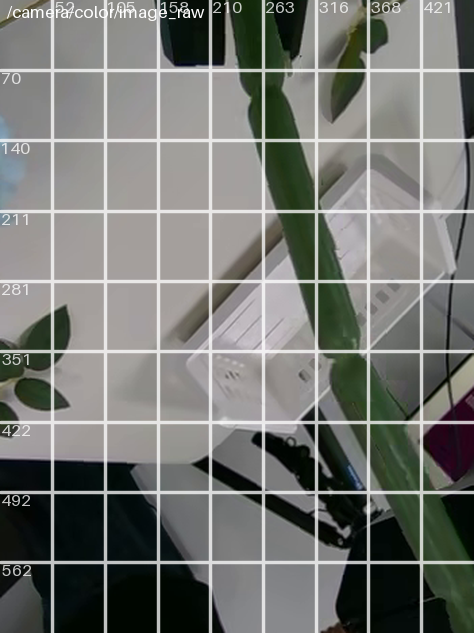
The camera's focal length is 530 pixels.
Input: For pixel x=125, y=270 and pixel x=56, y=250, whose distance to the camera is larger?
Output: Farther: pixel x=125, y=270
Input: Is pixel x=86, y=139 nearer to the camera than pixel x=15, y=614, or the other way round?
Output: Pixel x=86, y=139, it seems.
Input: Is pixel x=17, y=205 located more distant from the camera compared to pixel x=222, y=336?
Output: no
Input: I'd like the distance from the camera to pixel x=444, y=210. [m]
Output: About 0.940m from the camera.
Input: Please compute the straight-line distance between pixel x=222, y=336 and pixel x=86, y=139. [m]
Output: It comes to 0.371m.
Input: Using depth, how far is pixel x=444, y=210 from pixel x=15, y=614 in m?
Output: Just about 2.742m.
